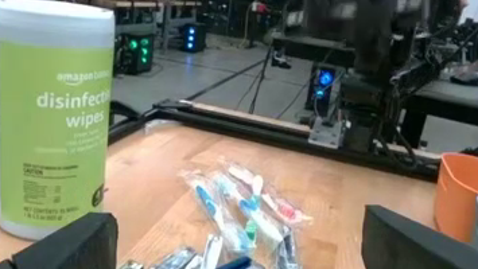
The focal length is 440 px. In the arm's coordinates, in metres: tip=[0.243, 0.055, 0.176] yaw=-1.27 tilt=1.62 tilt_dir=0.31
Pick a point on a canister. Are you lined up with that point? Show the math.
Canister: at (51, 112)
Where the gripper would land if it went straight down: below the picture
Gap right in the picture ≈ -0.130 m
Gap up in the picture ≈ 0.257 m
Picture right, in the arm's axes = (cos(yaw), sin(yaw)) = (cos(-1.27), sin(-1.27)) = (0.296, -0.955)
Picture up, in the arm's axes = (-sin(yaw), cos(yaw)) = (0.955, 0.296)
Move = gap right * picture right + gap up * picture up = -0.130 * (0.296, -0.955) + 0.257 * (0.955, 0.296) = (0.207, 0.200) m
New position = tip + move = (0.243, 0.055) + (0.207, 0.200) = (0.450, 0.255) m
Distance to move = sqrt(0.207^2 + 0.200^2) = 0.288 m
Lined up (within 0.02 m)? 0.288 >= 0.02, so no
